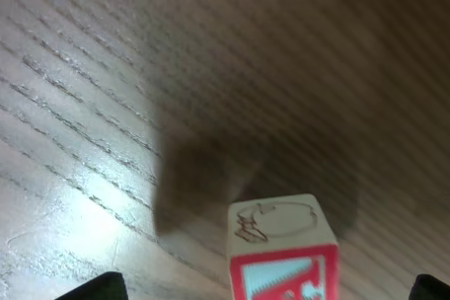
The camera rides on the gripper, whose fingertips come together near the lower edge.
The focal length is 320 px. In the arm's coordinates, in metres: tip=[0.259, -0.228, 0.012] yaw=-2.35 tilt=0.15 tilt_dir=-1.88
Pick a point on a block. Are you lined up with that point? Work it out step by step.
Block: at (280, 237)
Spot straight below the gripper: (261, 291)
Gap right in the picture ≈ 0.005 m
Gap up in the picture ≈ 0.018 m
Picture right, in the arm's axes = (cos(yaw), sin(yaw)) = (cos(-2.35), sin(-2.35)) = (-0.703, -0.711)
Picture up, in the arm's axes = (-sin(yaw), cos(yaw)) = (0.711, -0.703)
Move = gap right × picture right + gap up × picture up = 0.005 × (-0.703, -0.711) + 0.018 × (0.711, -0.703) = (0.009, -0.016) m
Goal = tip + move = (0.259, -0.228) + (0.009, -0.016) = (0.268, -0.244) m
Length of the move = √(0.009² + (-0.016)²) = 0.018 m
Lined up (within 0.02 m)? 0.018 < 0.02, so yes
